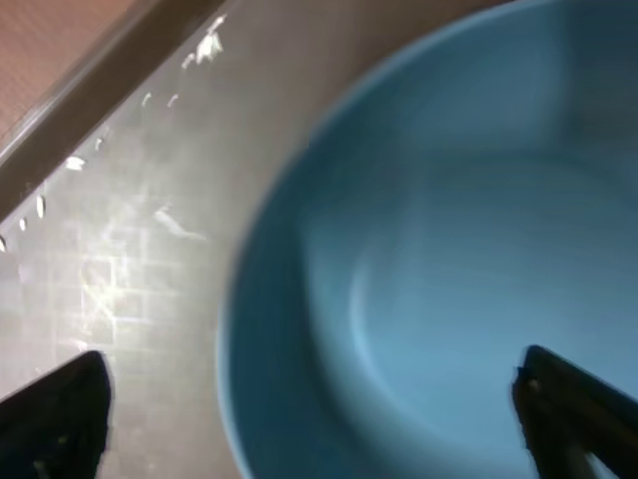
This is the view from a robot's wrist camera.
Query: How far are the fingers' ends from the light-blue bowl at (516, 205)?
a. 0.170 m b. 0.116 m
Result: b
